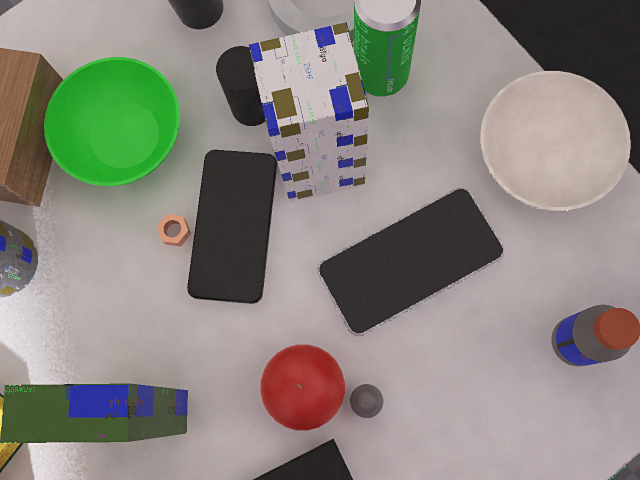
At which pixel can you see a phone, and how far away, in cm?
[410,261], 66.3 cm

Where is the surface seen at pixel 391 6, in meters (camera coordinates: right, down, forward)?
(0.056, -0.184, 0.582)

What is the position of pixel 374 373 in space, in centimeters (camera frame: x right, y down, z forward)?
(4.8, 11.8, 65.1)

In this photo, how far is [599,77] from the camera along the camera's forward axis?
1091 mm

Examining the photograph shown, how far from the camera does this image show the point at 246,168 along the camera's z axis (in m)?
0.690

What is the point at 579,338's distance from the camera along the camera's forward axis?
574 mm

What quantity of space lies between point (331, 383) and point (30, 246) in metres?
0.303

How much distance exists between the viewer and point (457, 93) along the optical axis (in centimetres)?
70.6

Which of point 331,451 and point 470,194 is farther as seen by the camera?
point 470,194

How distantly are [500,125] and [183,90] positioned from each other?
30.4cm

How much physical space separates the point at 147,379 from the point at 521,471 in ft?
1.096

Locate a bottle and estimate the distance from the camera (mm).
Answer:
(595, 335), 555 mm

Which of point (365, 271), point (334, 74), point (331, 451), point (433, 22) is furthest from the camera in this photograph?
point (433, 22)

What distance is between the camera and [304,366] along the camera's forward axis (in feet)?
1.944

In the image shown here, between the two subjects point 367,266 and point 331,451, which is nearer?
point 331,451

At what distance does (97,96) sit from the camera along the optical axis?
0.707 metres

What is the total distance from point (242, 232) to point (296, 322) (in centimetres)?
9.6

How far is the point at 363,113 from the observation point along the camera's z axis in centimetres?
51.9

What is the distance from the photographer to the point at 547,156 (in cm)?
68.4
